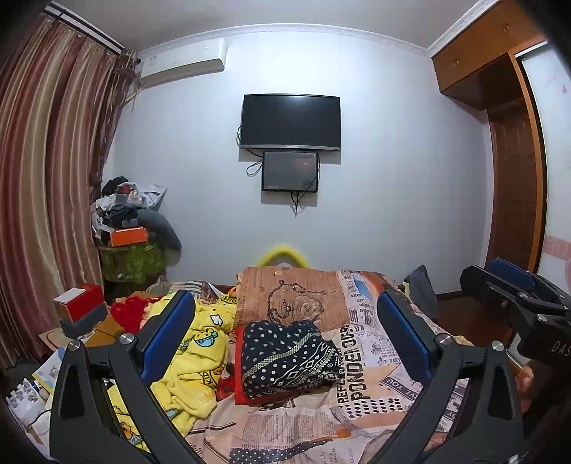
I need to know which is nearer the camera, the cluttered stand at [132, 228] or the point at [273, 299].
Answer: the point at [273, 299]
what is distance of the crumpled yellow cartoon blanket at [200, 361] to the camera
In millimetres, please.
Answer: approximately 433 millimetres
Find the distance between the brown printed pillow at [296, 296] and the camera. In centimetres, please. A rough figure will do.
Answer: approximately 78 centimetres
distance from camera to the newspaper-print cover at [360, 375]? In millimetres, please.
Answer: approximately 412 millimetres
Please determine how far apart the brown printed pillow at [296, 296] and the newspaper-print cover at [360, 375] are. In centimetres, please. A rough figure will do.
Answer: approximately 41 centimetres
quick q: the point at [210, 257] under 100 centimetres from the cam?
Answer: no
